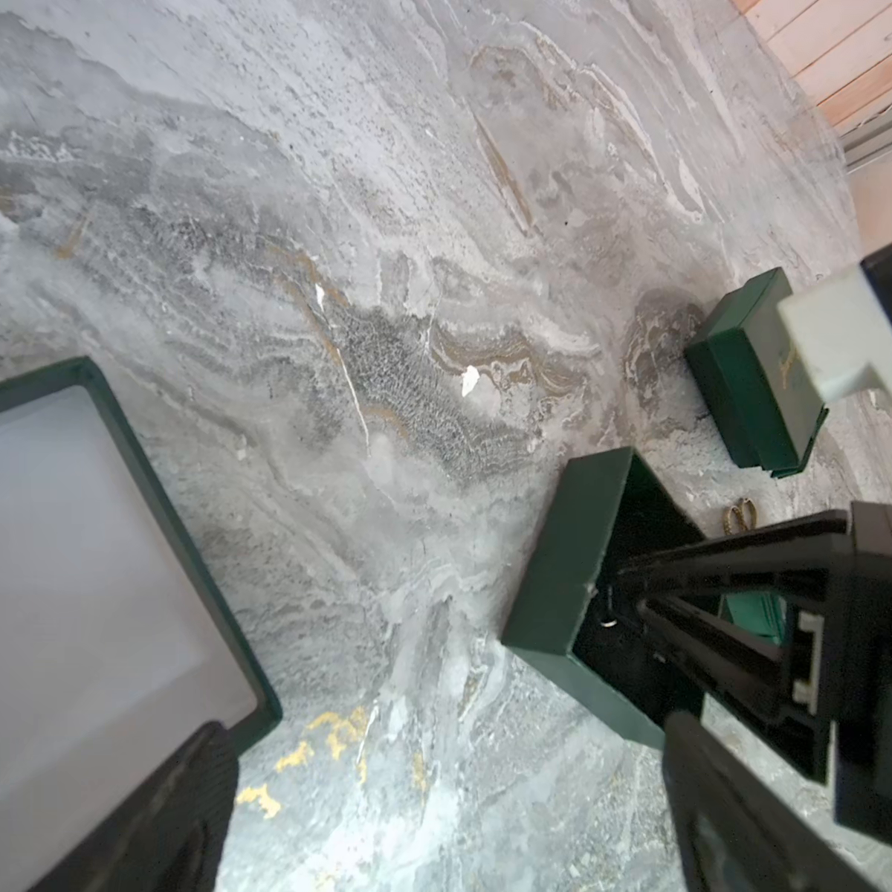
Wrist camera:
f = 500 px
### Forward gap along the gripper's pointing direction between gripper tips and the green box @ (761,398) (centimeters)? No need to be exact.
19

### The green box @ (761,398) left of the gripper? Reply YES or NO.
NO.

